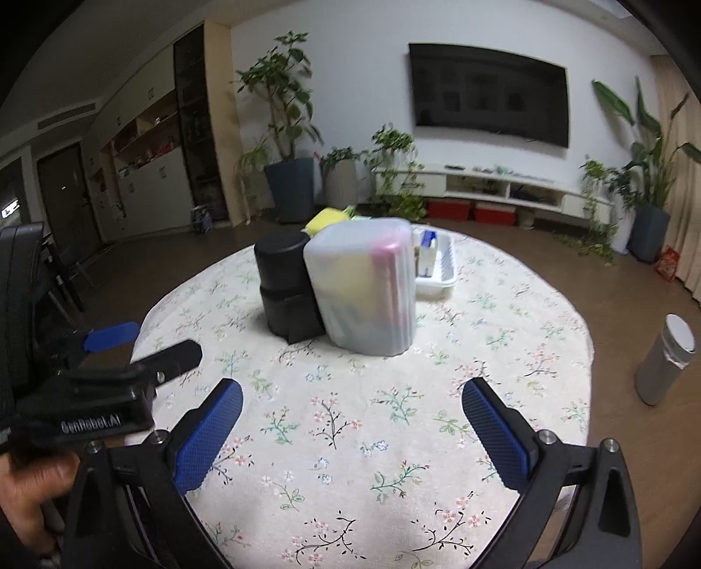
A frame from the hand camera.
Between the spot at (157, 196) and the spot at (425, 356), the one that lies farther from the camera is the spot at (157, 196).
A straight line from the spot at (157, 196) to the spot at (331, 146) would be 2.2 metres long.
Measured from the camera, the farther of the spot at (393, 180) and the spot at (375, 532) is the spot at (393, 180).
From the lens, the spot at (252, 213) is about 2.4 metres away.
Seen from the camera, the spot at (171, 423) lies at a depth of 0.2 metres.
